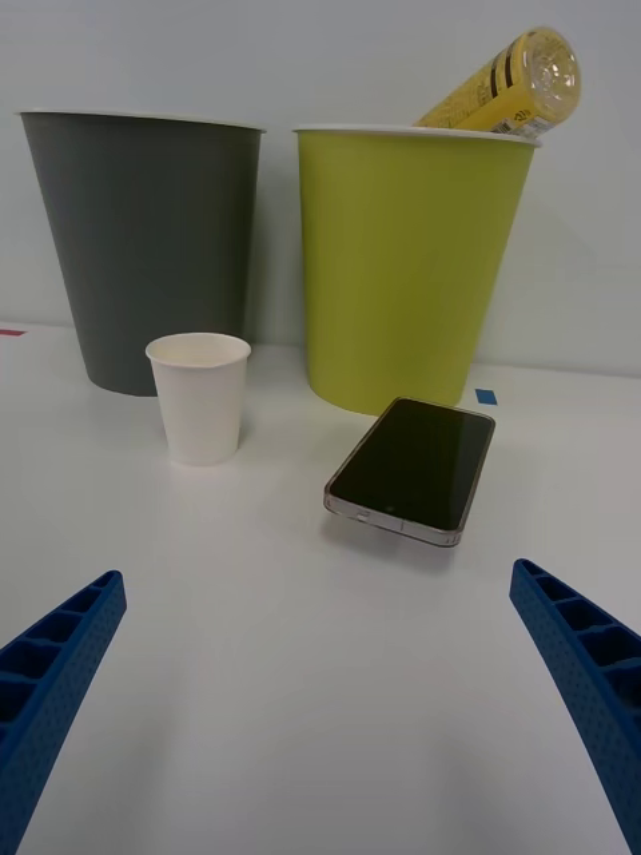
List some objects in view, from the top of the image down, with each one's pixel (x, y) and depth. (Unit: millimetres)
- yellow plastic bottle: [532, 86], 346 mm
- dark gray bin: [150, 218], 402 mm
- green bin: [406, 231], 394 mm
- white paper cup: [199, 377], 344 mm
- black smartphone: [415, 473], 322 mm

